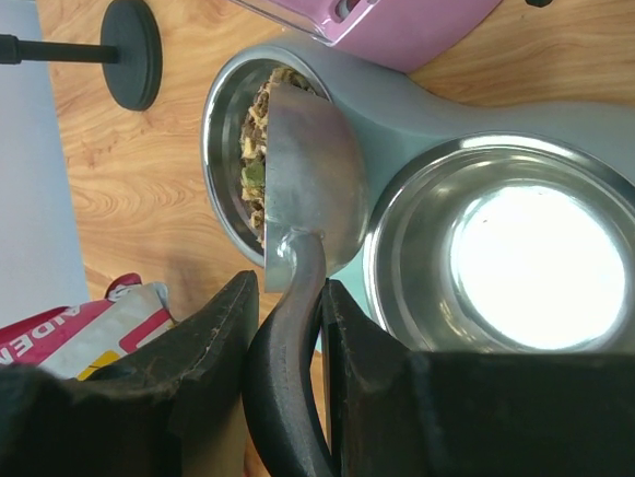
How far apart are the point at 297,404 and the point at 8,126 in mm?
772

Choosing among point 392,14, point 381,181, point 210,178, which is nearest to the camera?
point 392,14

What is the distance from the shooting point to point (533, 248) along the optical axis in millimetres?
219

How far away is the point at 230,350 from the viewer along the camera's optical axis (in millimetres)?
99

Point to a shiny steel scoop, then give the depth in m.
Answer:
(314, 176), 0.162 m

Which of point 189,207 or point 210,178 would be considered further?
point 189,207

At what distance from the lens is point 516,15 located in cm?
21.4

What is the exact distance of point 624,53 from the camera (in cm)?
18.8

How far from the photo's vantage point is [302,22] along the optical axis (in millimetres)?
203

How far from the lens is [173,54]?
0.42 meters

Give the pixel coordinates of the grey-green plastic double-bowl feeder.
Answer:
(461, 111)

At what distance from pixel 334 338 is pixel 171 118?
1.329 ft

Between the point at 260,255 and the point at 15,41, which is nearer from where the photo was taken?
the point at 260,255

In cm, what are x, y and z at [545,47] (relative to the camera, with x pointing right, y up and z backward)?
(10.2, 8.5, -20.8)

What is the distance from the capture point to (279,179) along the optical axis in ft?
0.52

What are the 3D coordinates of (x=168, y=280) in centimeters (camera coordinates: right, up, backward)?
(-16.6, -4.7, -52.0)

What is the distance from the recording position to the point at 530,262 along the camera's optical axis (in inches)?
8.74

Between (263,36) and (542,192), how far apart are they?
0.23m

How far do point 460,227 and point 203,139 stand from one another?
18.0cm
